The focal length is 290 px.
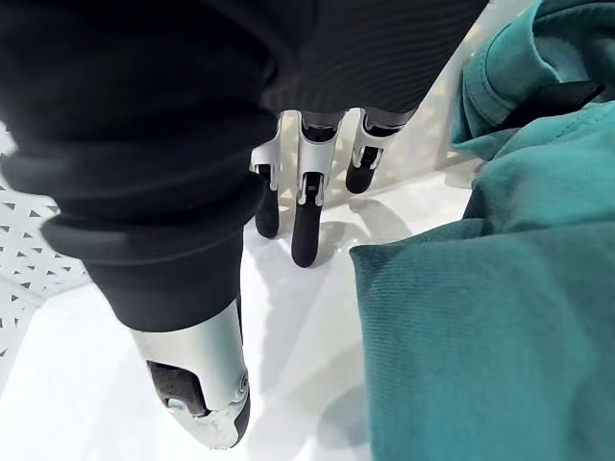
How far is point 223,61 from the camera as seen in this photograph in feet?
0.148

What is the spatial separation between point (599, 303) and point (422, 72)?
0.081 m

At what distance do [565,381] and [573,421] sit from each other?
10 millimetres

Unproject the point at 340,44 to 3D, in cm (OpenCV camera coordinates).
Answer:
(0.8, -4.1, 6.1)

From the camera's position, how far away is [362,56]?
6.6 centimetres

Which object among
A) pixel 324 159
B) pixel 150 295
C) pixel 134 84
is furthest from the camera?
pixel 324 159

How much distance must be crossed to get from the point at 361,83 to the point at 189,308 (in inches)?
2.72

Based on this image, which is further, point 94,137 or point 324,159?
point 324,159

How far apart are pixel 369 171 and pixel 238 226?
0.103 meters

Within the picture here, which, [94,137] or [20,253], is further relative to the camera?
[20,253]

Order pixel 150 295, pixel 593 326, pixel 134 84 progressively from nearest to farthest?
pixel 134 84
pixel 150 295
pixel 593 326

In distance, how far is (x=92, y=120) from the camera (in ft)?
0.135

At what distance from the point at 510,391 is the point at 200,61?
0.362 feet

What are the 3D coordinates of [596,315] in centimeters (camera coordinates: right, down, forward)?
(8.4, 2.1, 8.1)

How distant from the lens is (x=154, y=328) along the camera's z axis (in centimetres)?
6.5

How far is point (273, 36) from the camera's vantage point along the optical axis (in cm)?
5.1

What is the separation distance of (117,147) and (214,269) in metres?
0.031

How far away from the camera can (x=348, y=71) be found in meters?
0.069

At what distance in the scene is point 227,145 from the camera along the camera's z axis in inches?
2.06

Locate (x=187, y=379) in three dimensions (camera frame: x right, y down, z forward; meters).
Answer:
(-0.027, 0.033, 0.069)

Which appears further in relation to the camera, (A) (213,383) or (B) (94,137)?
(A) (213,383)

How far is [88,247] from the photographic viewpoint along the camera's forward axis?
0.054 meters

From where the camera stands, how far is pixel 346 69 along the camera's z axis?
6.9 centimetres
